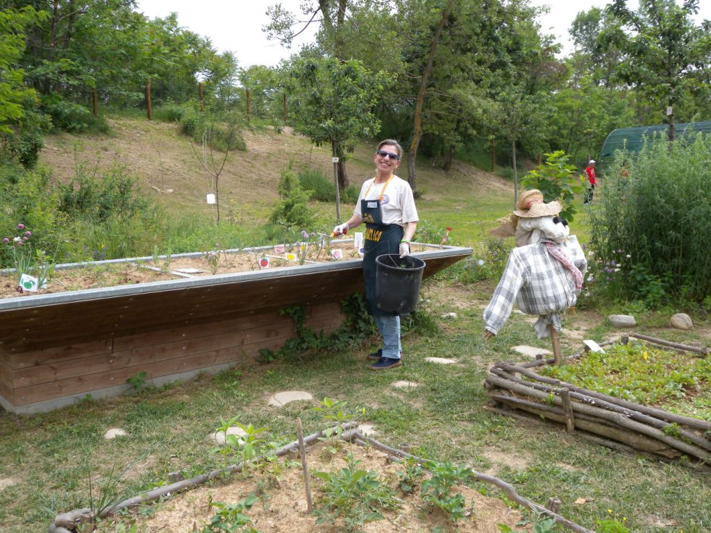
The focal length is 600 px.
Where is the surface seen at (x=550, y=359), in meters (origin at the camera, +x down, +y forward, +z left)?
(0.70, 4.51, -1.48)

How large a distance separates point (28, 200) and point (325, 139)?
6.96m

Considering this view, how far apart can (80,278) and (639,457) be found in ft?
12.8

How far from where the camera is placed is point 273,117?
82.1 feet

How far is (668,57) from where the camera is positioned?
12.1 metres

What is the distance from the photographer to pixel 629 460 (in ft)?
10.9

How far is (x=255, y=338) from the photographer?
515 cm

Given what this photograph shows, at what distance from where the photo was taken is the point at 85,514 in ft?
7.24

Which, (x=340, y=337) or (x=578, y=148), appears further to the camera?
(x=578, y=148)

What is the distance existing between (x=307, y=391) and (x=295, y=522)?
2.28 metres

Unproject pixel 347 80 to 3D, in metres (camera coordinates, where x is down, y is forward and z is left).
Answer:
(-3.48, 11.20, 0.15)

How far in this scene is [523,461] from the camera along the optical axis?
11.0ft

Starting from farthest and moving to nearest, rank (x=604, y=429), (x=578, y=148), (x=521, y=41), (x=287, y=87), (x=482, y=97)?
(x=578, y=148)
(x=521, y=41)
(x=482, y=97)
(x=287, y=87)
(x=604, y=429)

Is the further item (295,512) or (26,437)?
(26,437)

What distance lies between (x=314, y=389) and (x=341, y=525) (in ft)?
7.77

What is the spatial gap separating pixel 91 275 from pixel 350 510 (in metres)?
3.11

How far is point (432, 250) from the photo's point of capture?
618 cm

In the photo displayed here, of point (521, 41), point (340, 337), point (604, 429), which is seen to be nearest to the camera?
point (604, 429)

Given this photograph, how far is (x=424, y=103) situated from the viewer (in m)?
24.1

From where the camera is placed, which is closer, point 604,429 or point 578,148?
point 604,429

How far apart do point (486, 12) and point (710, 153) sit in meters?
14.8

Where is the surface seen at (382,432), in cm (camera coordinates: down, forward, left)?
(104, 373, -17)

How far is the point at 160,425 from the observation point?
3.82 metres
